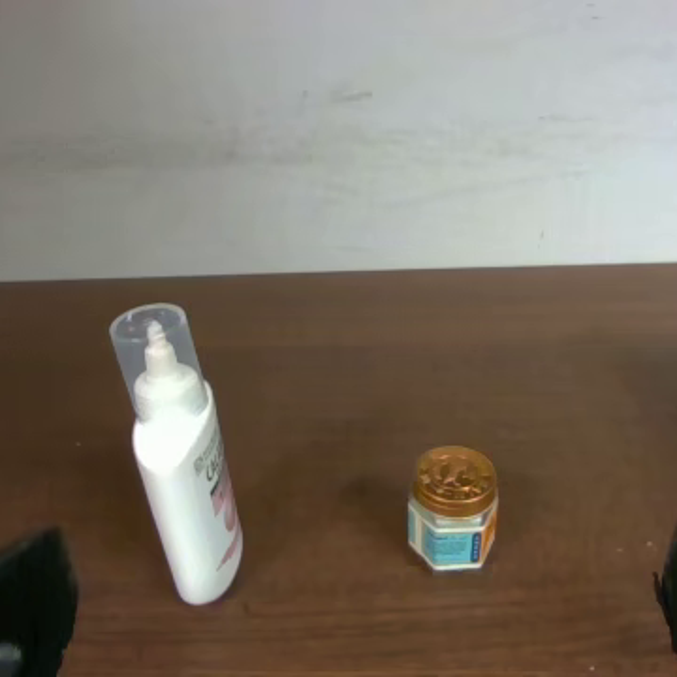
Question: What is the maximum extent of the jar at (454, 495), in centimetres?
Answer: 5.9 centimetres.

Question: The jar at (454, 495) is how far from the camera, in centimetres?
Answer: Roughly 28.0 centimetres.

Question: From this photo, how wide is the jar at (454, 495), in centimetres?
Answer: About 4.1 centimetres across.

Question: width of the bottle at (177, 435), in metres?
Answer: About 0.033 metres, judging by the image.

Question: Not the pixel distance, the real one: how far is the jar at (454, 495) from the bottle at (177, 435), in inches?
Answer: approx 4.9 inches

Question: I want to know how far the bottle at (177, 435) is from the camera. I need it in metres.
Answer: Close to 0.240 metres.

